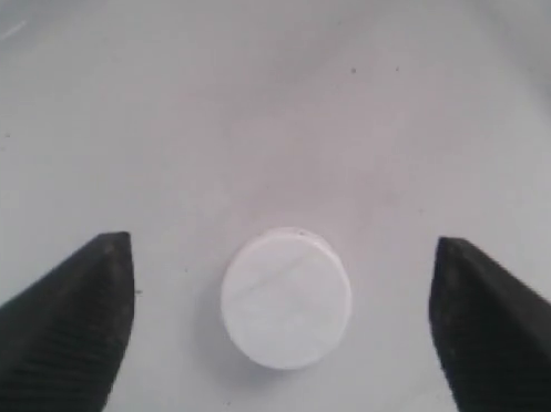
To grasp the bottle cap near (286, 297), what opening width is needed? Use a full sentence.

From the image, the width of the bottle cap near (286, 297) is estimated at 3.9 cm.

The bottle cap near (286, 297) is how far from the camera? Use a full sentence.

The distance from the camera to the bottle cap near (286, 297) is 16.1 cm.

